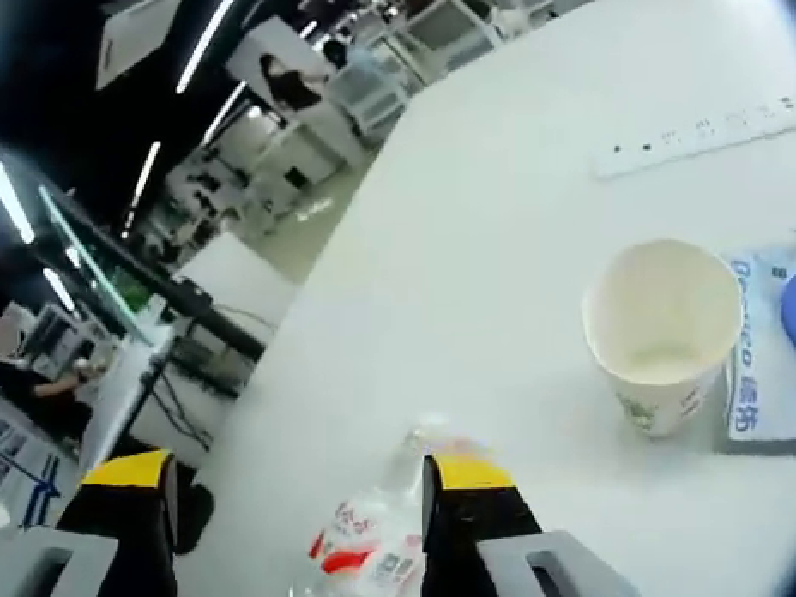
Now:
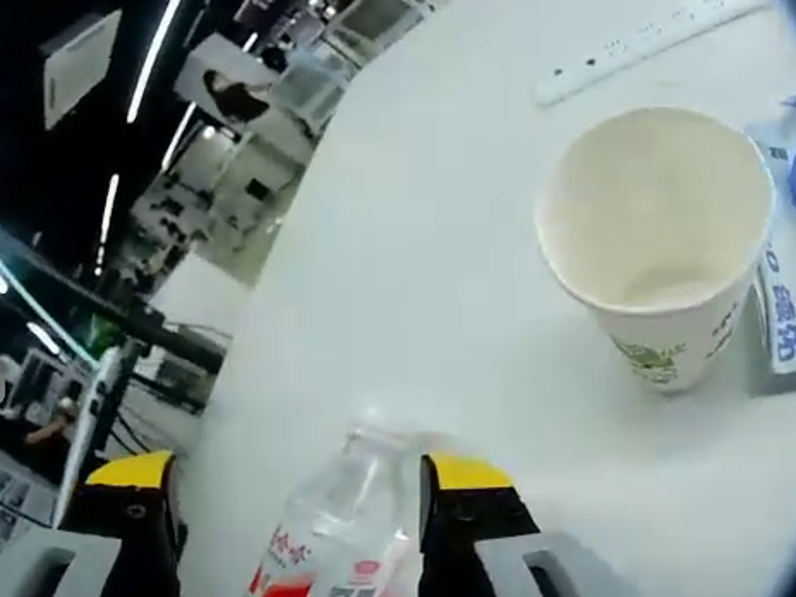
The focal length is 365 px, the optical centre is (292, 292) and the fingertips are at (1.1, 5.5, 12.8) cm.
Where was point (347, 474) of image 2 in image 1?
[395, 466]
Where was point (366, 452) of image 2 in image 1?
[419, 448]
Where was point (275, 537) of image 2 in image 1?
[339, 512]
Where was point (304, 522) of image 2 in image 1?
[368, 499]
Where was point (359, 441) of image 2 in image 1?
[416, 440]
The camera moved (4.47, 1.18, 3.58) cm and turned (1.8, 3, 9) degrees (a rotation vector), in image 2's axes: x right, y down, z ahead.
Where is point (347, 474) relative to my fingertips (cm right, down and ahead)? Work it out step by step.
In image 1: (395, 466)
Lens distortion: too large to triangulate
Depth ≈ 14.5 cm
Right of the camera ≈ 2.4 cm
Down from the camera ≈ 8.0 cm
From the fingertips = (right, down, depth) − fingertips = (2.4, 8.0, 14.5) − (1.1, 5.5, 12.8) = (1.3, 2.5, 1.7) cm
Is that point where the fingertips would close? no
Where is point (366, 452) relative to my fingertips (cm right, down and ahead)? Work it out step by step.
In image 1: (419, 448)
Lens distortion: too large to triangulate
Depth ≈ 14.7 cm
Right of the camera ≈ 3.3 cm
Down from the camera ≈ 7.0 cm
From the fingertips = (right, down, depth) − fingertips = (3.3, 7.0, 14.7) − (1.1, 5.5, 12.8) = (2.2, 1.5, 1.9) cm
Is that point where the fingertips would close? no
